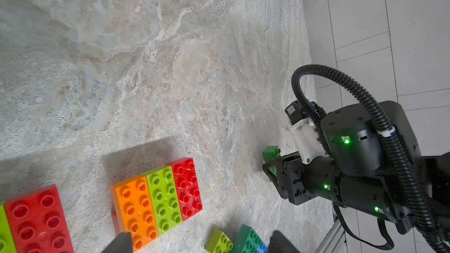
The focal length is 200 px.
fingertips to the green brick seen at [159, 176] along approach axis ... 4.2 inches.
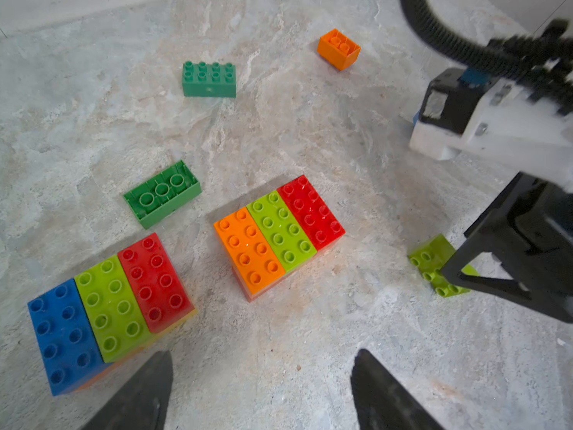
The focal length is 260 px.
fingertips to the red-lime-blue block seen at [68, 346] along approach axis ... 2.1 inches.
